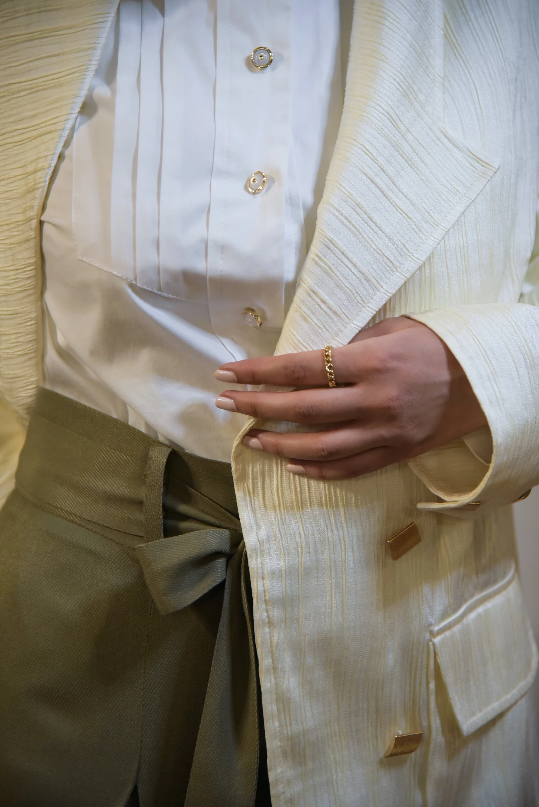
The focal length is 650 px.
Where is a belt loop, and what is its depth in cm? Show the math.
Pixel: (155, 491)
Opposite edges: (149, 542), (157, 440)
Span in the image = √((157 − 149)² + (542 − 440)²) = 102 px
True span ≈ 6.6 cm
Distance from the camera = focal length × true span ÷ span in the image = 650 × 6.6 ÷ 102 = 42.1 cm
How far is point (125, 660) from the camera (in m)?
0.426
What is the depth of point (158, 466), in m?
0.417
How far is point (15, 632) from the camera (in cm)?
42.7
